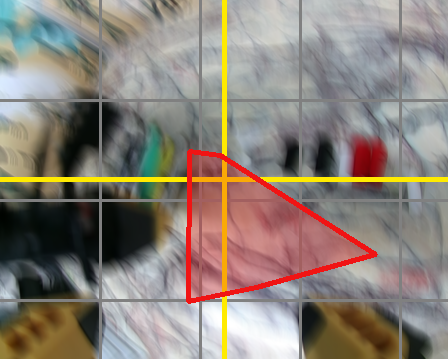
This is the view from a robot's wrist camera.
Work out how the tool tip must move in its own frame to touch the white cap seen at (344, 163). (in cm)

Approximately 13 cm to the right, 1 cm up and 12 cm forward.

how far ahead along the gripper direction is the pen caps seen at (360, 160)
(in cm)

11 cm more.

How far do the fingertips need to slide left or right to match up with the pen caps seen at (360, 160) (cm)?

Close to 14 cm to the right.

